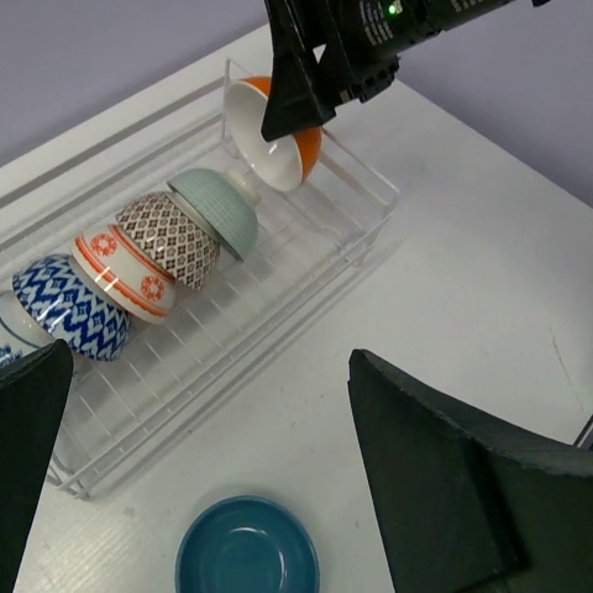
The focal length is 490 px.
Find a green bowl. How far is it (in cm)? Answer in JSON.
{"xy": [203, 188], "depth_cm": 45.0}
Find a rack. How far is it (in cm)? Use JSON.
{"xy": [132, 404], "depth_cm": 48.9}
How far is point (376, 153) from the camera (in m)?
0.678
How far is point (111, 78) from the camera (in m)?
0.667
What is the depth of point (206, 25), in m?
0.728
